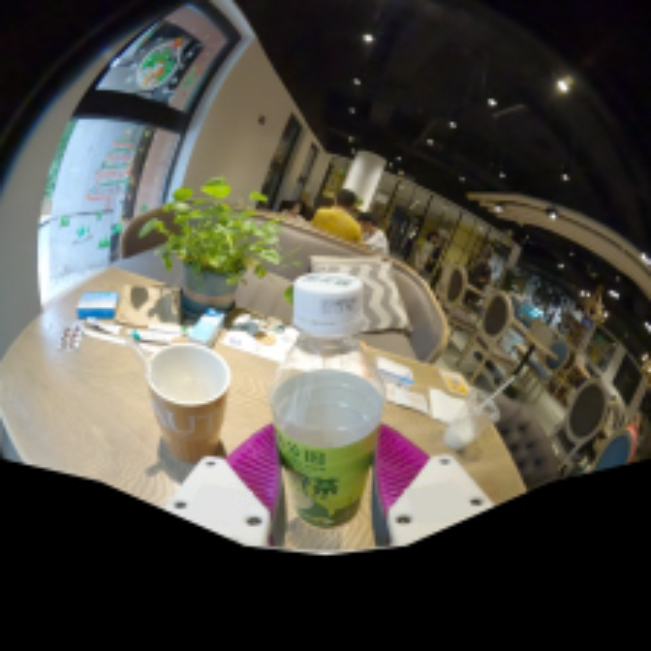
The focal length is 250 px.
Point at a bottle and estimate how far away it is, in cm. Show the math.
Location: (329, 390)
Endpoints: (271, 401), (382, 401)
Size in the image = 382 - 271 = 111 px
Actual size: about 4.5 cm
Distance from the camera = focal length * actual size / size in the image = 250 * 4.5 / 111 = 10.1 cm
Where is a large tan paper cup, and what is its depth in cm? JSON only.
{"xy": [187, 382], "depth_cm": 25.8}
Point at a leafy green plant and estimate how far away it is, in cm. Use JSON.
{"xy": [216, 236], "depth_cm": 43.0}
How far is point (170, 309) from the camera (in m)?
0.46
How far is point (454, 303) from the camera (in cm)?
272.1
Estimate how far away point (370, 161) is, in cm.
440.2
